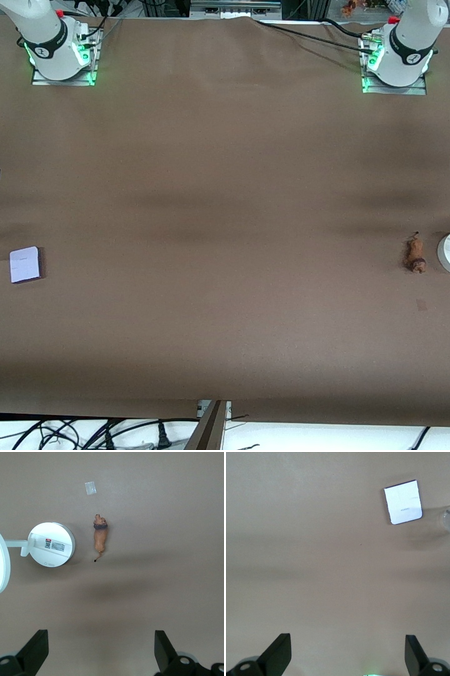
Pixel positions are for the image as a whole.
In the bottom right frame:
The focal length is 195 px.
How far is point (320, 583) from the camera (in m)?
0.556
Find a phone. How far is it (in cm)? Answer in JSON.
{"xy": [402, 501], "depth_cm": 45.2}
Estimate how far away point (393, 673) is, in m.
0.658
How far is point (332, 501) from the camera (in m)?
0.472
